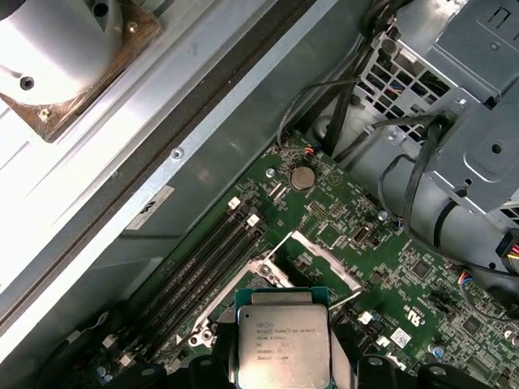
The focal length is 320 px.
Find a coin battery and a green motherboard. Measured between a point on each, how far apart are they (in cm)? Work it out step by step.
Coin battery: pixel (302, 177), depth ≈ 26.9 cm
Green motherboard: pixel (405, 275), depth ≈ 26.2 cm
Offset across the image ≈ 11.7 cm
Depth offset = 26.9 − 26.2 = 0.7 cm
Distance = √(offset across the image² + depth offset²) = √(11.7² + 0.7²) = 11.7 cm
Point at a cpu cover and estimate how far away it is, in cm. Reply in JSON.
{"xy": [326, 258], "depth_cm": 26.4}
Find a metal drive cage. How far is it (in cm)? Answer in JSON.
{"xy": [478, 117], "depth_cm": 19.2}
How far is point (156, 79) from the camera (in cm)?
31.3
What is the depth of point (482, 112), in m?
0.19
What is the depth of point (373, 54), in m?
0.23
